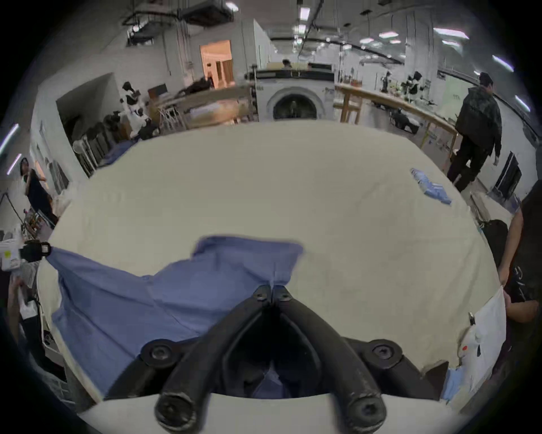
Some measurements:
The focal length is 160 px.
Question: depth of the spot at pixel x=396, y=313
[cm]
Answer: It's 16.0cm away.

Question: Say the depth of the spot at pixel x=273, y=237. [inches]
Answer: Close to 10.3in.

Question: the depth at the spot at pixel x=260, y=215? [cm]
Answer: The spot at pixel x=260, y=215 sits about 29.4cm away.

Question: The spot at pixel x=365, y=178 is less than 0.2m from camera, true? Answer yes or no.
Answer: No.

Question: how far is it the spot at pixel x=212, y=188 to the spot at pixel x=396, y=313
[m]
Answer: Approximately 0.430m.

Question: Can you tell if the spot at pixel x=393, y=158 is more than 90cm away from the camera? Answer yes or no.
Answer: No.

